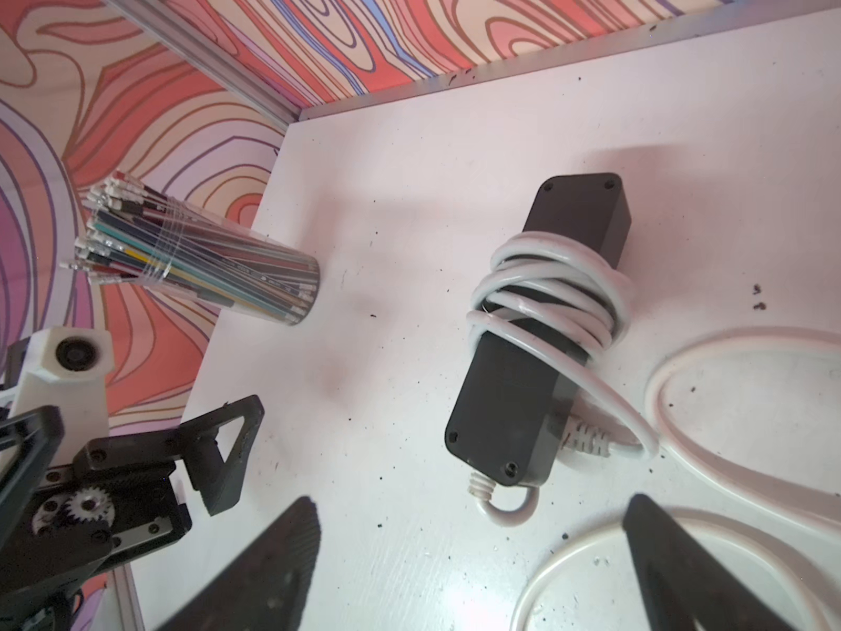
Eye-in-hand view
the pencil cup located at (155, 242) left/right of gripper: left
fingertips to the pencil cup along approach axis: 9.1 inches
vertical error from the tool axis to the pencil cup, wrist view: up 0.2 inches
